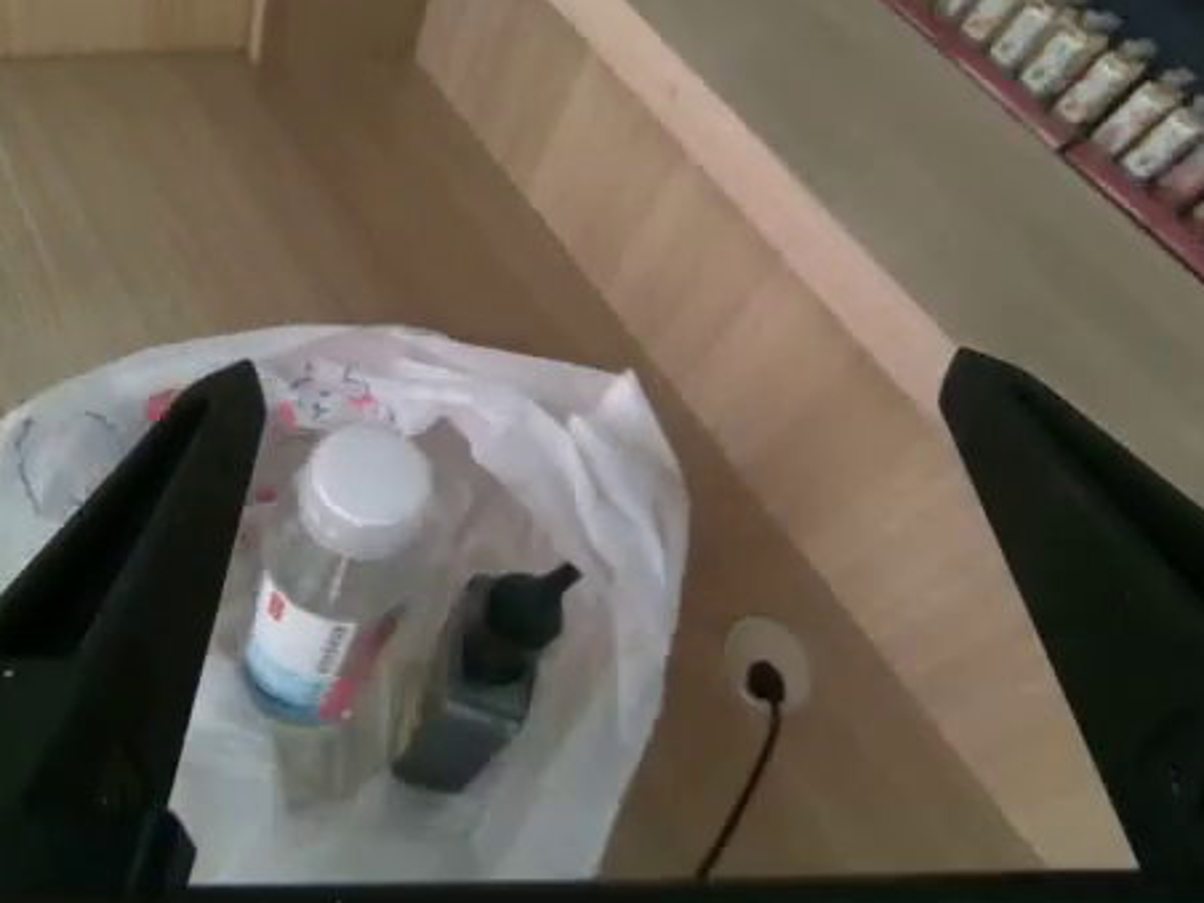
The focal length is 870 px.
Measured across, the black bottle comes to 41 mm.
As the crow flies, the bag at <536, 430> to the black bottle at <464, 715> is 126 mm.
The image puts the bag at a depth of 389 mm.
